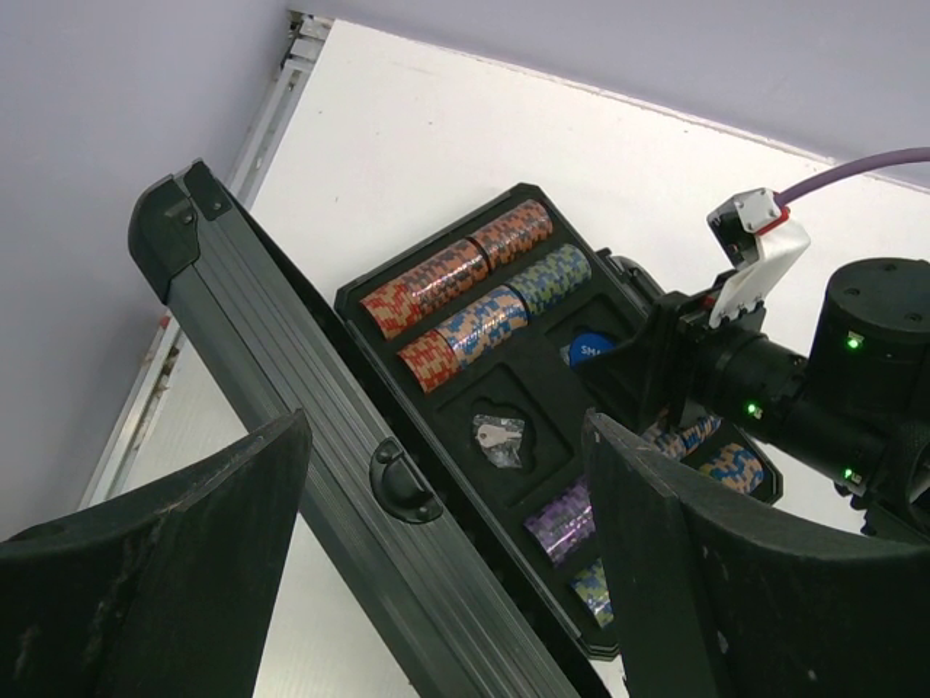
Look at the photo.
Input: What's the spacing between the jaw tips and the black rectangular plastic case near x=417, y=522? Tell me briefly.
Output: 0.069 metres in a straight line.
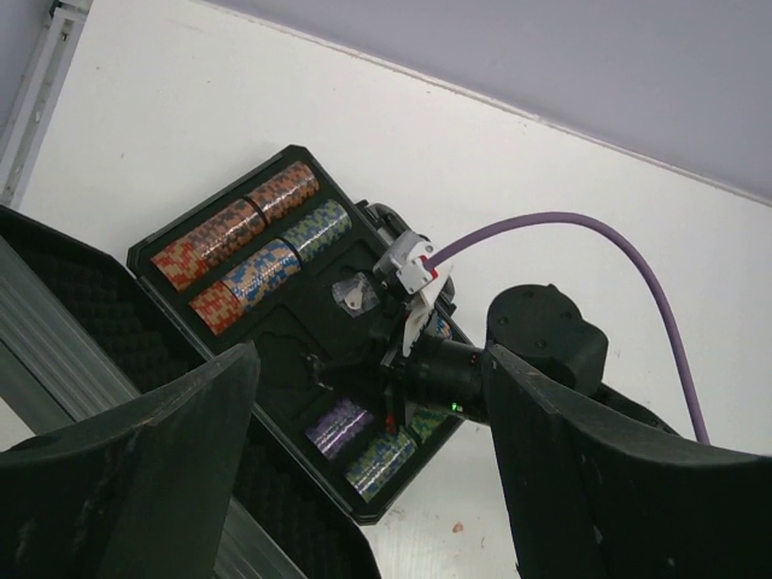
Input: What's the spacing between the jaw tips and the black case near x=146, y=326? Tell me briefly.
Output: 0.316 metres in a straight line.
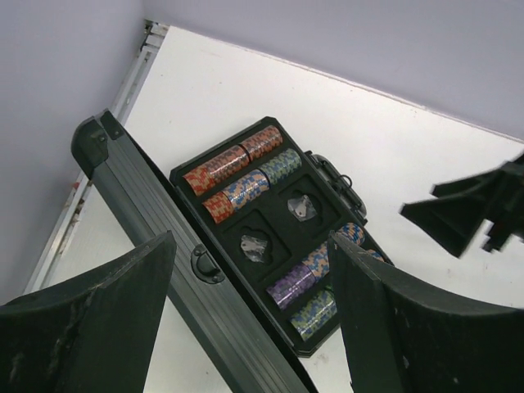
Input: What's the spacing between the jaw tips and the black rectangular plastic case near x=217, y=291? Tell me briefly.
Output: 0.115 metres in a straight line.
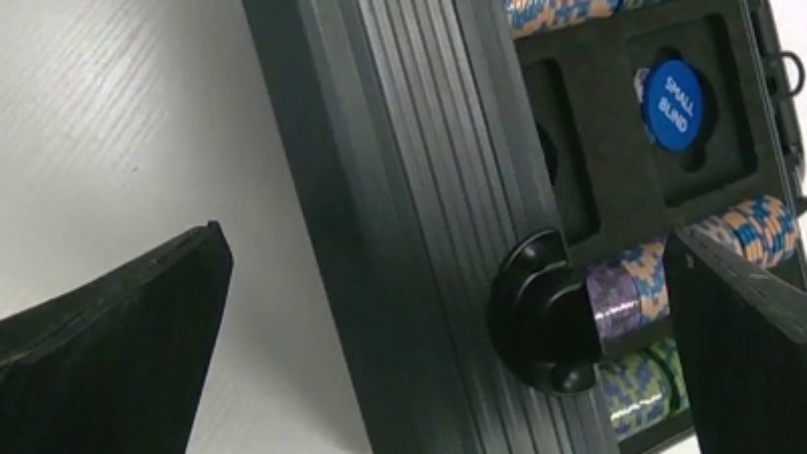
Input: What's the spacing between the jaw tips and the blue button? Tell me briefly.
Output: 0.302 metres in a straight line.
